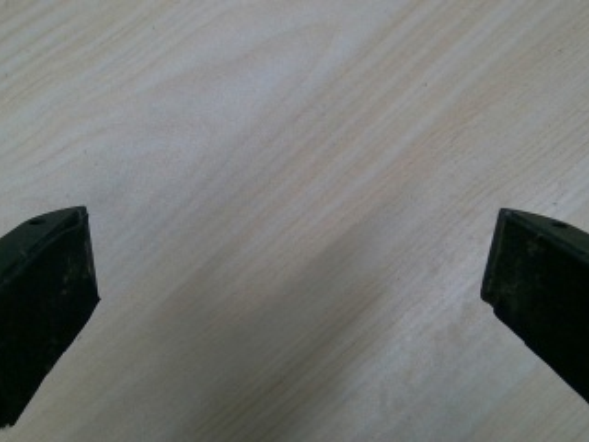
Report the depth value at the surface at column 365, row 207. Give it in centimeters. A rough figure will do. Maybe 14 centimeters.
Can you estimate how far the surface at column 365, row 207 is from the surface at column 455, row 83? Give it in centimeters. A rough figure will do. Just about 6 centimeters.
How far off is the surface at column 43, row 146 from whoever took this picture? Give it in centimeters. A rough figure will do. About 13 centimeters from the camera.
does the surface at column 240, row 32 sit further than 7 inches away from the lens No
